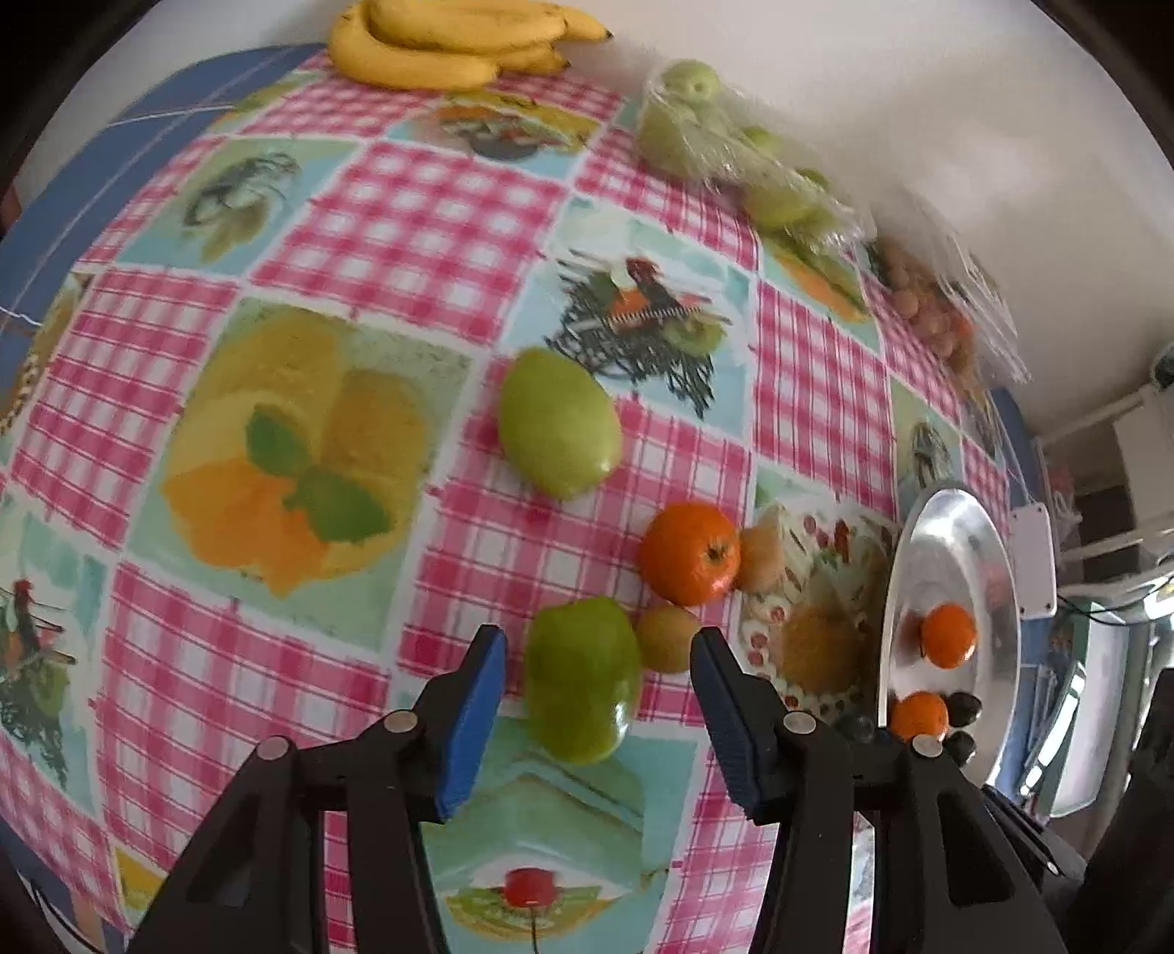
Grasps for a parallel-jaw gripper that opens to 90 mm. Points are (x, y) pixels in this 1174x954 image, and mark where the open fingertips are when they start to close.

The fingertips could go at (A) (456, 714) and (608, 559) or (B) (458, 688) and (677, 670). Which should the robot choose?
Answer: B

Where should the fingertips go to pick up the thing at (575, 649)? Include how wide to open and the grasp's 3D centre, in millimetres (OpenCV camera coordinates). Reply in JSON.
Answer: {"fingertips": [[489, 682], [652, 672]], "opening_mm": 58, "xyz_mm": [-6, 55, 145]}

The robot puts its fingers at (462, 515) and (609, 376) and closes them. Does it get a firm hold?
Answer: Yes

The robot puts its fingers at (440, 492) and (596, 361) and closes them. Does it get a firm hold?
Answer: Yes

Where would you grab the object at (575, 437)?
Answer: [[467, 368], [621, 510]]

